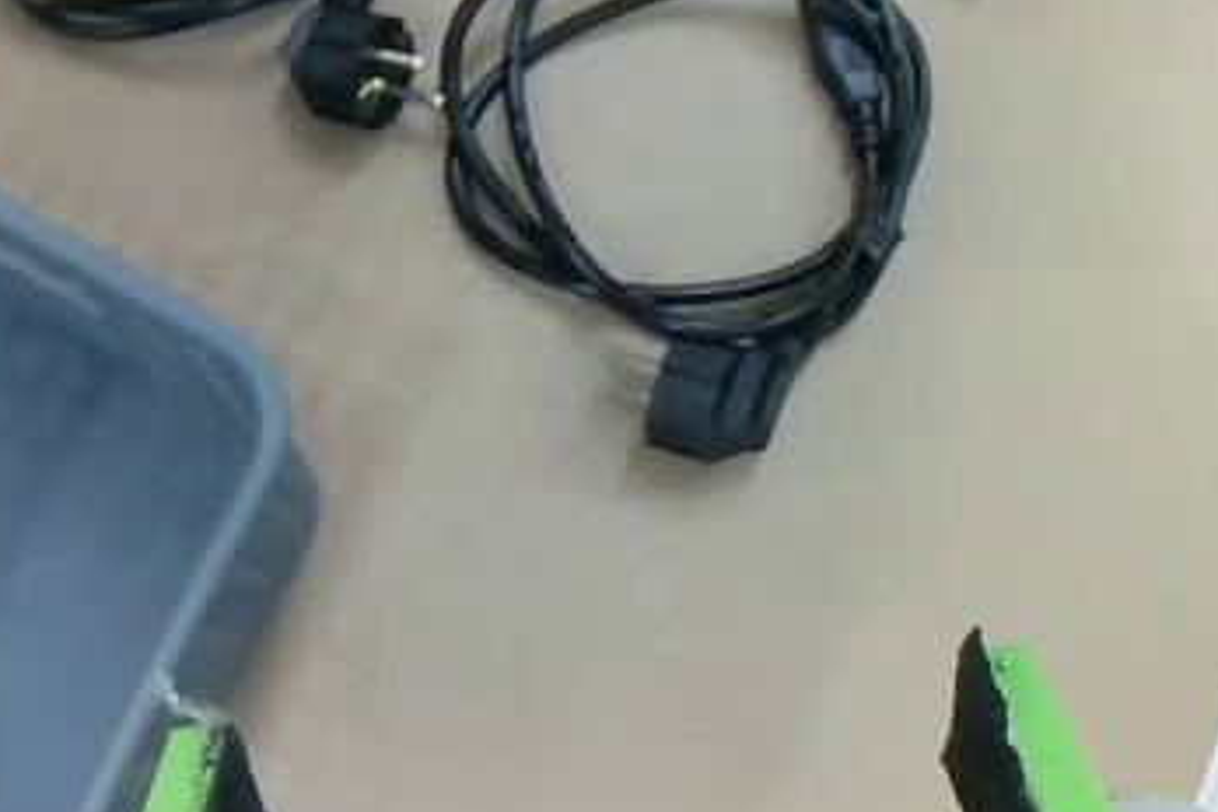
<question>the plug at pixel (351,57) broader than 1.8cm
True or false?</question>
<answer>true</answer>
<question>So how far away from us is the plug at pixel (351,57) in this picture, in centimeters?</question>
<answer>approx. 37.6cm</answer>
